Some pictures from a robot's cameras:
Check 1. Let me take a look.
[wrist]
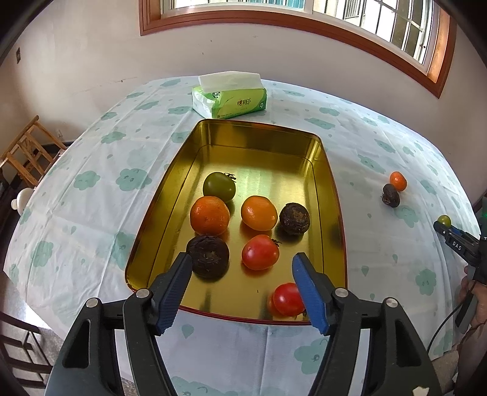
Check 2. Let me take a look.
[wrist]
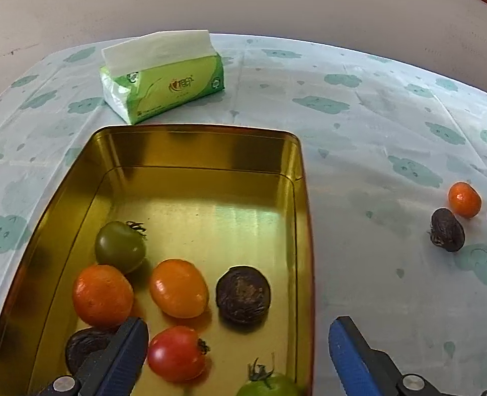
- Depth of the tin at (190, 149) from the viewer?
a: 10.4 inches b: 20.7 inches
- a
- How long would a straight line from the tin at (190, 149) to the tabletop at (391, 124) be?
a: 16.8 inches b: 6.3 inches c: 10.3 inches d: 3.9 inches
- c
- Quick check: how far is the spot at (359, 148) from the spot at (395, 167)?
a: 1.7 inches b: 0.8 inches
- a
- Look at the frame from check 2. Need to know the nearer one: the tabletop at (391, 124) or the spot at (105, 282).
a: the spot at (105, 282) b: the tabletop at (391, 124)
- a
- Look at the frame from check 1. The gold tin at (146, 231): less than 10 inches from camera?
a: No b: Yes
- b
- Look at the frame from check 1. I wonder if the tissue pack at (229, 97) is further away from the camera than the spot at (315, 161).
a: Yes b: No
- a
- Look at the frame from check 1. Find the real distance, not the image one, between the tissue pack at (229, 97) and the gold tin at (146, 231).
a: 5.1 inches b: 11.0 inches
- b
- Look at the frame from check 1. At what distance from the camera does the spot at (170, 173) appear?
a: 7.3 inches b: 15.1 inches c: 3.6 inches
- a
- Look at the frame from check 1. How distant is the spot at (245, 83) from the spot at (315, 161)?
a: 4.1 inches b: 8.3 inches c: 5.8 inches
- b
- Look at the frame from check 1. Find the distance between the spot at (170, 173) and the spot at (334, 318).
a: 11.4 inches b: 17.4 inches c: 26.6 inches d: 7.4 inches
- d
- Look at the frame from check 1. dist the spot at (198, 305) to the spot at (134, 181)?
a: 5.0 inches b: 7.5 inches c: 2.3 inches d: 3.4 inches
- b
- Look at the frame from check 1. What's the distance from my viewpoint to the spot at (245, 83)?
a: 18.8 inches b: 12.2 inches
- b
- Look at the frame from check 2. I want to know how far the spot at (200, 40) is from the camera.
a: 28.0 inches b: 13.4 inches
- b
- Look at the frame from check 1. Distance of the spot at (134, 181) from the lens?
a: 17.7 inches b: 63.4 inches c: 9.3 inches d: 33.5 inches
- c
